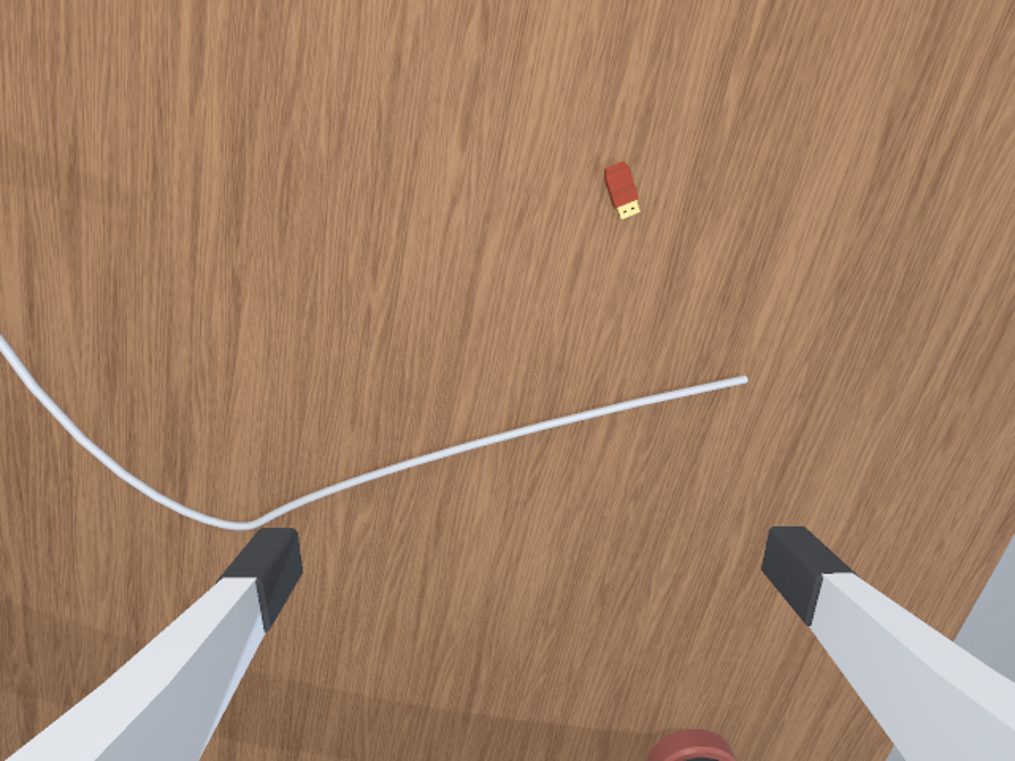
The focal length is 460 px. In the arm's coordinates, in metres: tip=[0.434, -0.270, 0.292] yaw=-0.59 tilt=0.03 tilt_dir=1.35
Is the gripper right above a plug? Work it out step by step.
Plug: at (622, 189)
Spot straight below the gripper: (511, 346)
Error right in the picture ≈ 0.075 m
Error up in the picture ≈ 0.114 m
Picture right, in the arm's axes = (cos(yaw), sin(yaw)) = (cos(-0.59), sin(-0.59)) = (0.831, -0.556)
Picture up, in the arm's axes = (-sin(yaw), cos(yaw)) = (0.556, 0.831)
Move = error right · picture right + error up · picture up = 0.075 · (0.831, -0.556) + 0.114 · (0.556, 0.831) = (0.126, 0.053) m
New position = tip + move = (0.434, -0.270) + (0.126, 0.053) = (0.560, -0.217) m
Length of the move = √(0.126² + 0.053²) = 0.137 m
Lined up (within 0.02 m)? 0.137 ≥ 0.02, so no
